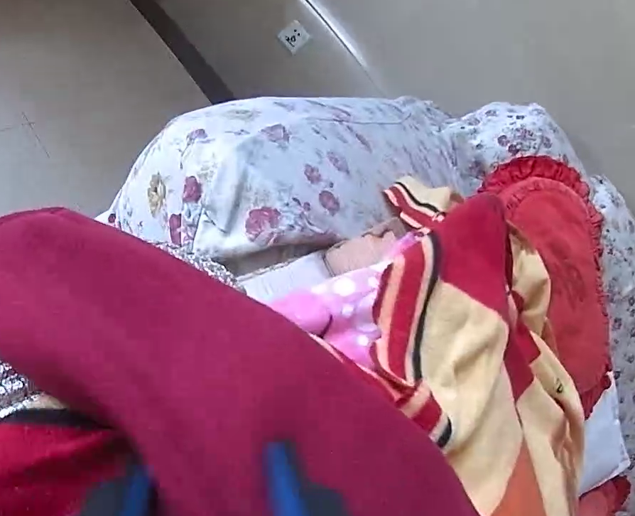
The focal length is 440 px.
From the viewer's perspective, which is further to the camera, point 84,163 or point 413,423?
point 84,163

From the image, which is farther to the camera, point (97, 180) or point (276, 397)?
point (97, 180)

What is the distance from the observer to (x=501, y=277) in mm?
269

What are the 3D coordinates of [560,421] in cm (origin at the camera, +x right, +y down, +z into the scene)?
(24.8, 14.0, 35.7)

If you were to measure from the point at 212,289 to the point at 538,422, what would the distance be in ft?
1.024

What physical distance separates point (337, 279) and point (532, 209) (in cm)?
60.1

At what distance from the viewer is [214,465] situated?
10.3 cm

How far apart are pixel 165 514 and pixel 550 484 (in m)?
0.337

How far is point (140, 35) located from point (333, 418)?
1328 mm

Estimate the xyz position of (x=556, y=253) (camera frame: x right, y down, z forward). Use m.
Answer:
(0.410, -0.026, 0.662)

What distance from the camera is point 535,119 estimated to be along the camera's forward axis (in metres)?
0.760

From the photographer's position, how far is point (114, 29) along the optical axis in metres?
1.047

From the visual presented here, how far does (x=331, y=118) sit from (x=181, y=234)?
211 mm

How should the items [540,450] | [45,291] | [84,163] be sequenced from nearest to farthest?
[45,291] → [540,450] → [84,163]

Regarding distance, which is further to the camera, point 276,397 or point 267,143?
point 267,143

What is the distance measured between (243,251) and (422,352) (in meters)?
0.119

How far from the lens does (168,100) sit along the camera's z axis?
1.069 metres

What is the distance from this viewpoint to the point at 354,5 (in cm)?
108.0

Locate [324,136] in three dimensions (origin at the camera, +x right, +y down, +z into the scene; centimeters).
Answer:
(0.9, -10.5, 36.8)

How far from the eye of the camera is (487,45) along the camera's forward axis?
38.51 inches

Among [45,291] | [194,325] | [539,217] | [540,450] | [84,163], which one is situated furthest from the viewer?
[84,163]

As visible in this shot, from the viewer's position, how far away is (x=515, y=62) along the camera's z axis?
96.0 cm

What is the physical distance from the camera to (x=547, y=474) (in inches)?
11.71
